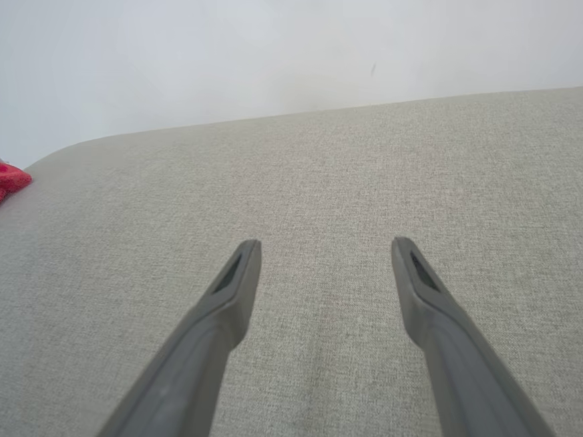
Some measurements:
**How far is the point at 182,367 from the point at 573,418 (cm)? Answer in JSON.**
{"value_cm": 14.8}

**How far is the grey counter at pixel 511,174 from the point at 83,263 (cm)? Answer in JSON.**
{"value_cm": 33.0}

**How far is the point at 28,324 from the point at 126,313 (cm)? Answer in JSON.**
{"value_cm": 8.4}

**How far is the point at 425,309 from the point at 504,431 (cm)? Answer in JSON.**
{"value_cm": 3.2}

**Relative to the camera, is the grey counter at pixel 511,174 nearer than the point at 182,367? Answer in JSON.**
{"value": false}

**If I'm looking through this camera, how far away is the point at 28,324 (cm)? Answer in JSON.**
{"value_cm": 24.7}

